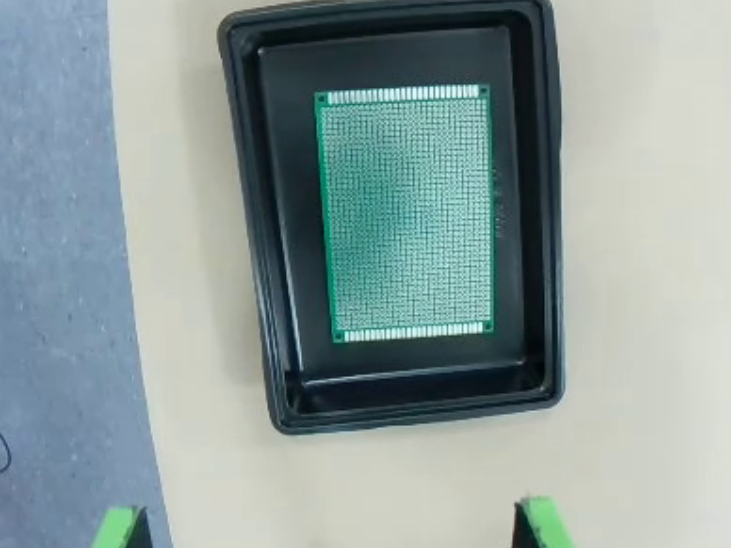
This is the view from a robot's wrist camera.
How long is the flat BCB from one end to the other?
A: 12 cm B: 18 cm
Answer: A
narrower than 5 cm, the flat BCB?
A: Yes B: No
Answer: B
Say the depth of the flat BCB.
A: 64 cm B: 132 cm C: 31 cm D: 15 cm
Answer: C
